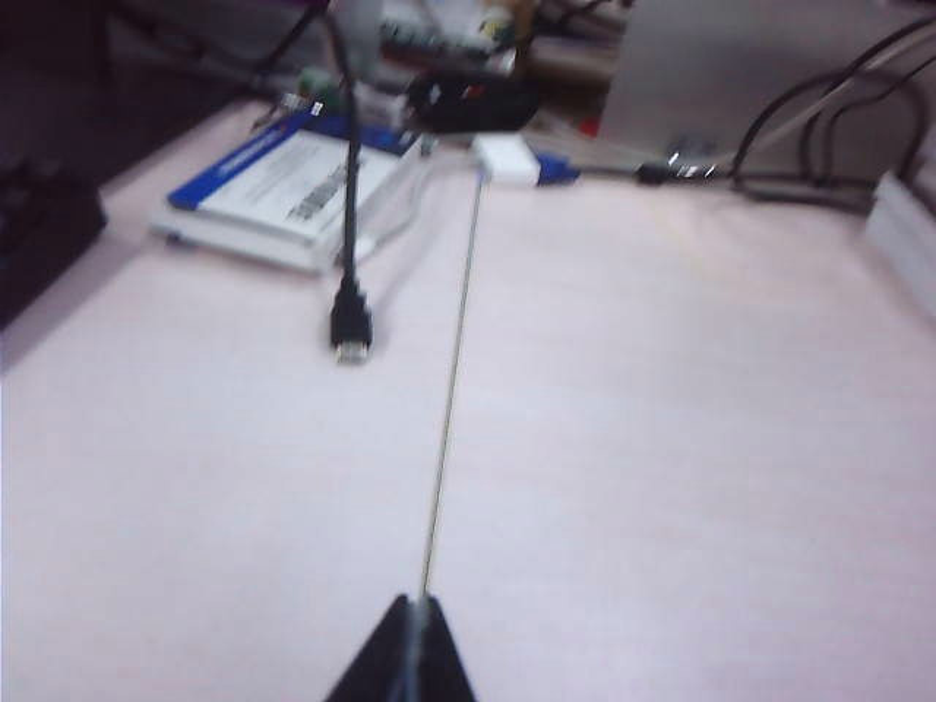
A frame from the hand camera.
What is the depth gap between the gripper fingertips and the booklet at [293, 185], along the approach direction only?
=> 33.9 centimeters
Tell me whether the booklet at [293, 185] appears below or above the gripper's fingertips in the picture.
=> above
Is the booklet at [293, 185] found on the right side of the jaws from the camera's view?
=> no
